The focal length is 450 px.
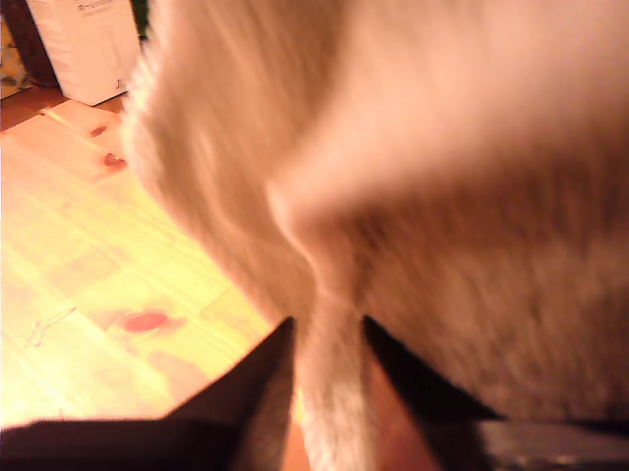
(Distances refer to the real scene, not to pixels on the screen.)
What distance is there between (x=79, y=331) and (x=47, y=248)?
0.325ft

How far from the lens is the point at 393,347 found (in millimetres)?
108

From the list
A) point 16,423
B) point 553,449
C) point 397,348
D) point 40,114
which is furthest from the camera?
point 40,114

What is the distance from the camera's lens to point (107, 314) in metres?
0.318

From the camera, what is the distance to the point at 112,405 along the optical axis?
0.267 meters

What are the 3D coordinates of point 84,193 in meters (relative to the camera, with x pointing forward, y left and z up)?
(0.423, 0.222, 0.039)

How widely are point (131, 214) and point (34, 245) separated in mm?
78

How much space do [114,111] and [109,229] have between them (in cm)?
22.8

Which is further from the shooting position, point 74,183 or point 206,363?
point 74,183

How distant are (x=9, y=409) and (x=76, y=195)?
0.706 ft

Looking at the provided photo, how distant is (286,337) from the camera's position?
0.115 m

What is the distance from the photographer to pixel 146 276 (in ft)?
1.138

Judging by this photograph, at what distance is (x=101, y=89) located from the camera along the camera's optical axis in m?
0.568

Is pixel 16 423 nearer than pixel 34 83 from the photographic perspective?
Yes

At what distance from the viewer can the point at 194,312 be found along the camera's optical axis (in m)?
0.322

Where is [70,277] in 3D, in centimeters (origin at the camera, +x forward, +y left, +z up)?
(34.4, 19.1, -3.2)

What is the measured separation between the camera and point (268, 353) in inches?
4.13

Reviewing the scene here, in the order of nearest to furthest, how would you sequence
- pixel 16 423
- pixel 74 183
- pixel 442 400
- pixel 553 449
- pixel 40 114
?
pixel 553 449
pixel 442 400
pixel 16 423
pixel 74 183
pixel 40 114

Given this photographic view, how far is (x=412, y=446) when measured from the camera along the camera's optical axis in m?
0.082

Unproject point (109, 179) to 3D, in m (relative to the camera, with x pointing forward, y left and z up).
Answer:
(0.442, 0.207, 0.056)

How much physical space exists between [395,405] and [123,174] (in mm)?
427

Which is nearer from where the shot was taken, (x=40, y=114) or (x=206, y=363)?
(x=206, y=363)

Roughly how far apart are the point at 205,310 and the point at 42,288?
12.5 centimetres
